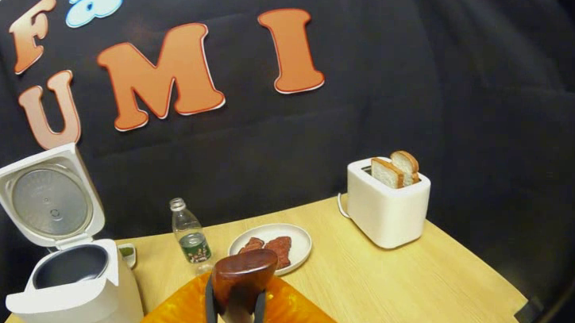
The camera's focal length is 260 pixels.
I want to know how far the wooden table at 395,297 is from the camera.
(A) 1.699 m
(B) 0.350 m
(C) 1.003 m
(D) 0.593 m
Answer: (B)
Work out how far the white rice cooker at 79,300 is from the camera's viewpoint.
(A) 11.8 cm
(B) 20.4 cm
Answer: (B)
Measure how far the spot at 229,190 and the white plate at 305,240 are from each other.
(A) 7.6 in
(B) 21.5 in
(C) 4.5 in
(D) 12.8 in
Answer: (D)
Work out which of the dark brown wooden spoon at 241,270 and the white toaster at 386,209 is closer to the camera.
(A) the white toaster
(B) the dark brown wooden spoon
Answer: (B)
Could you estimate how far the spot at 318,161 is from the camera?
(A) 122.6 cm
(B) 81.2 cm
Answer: (B)
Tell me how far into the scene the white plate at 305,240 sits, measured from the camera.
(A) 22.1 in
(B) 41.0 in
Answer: (A)
